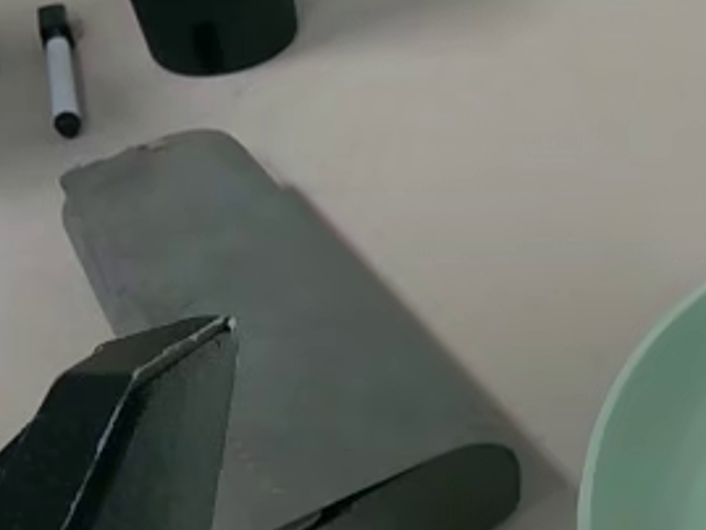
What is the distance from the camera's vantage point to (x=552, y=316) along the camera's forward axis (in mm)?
260

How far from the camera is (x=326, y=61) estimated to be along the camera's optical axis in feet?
1.254

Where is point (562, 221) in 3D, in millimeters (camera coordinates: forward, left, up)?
(286, -59, 12)

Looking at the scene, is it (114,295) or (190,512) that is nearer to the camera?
(190,512)

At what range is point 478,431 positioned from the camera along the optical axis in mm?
197

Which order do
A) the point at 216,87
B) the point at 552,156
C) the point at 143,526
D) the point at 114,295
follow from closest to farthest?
the point at 143,526, the point at 114,295, the point at 552,156, the point at 216,87

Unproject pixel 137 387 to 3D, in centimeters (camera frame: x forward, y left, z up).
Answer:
(7.9, 1.6, -0.9)

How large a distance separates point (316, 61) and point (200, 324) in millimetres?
295

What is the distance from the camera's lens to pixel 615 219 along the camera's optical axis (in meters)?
0.284

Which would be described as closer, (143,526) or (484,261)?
(143,526)

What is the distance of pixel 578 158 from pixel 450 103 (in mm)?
56

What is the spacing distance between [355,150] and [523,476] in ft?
0.461

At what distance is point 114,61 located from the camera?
0.409 m

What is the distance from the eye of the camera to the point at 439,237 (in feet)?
0.956

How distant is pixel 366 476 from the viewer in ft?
0.633

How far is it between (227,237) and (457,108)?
0.111 m

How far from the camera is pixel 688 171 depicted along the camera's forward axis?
0.972ft

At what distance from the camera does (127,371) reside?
81mm

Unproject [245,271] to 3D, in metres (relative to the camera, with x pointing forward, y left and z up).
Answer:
(0.255, 0.026, -0.002)

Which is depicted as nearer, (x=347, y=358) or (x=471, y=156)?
(x=347, y=358)

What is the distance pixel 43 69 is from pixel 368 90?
14.0cm

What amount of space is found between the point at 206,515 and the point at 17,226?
257 millimetres

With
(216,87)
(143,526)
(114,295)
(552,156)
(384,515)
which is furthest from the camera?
(216,87)
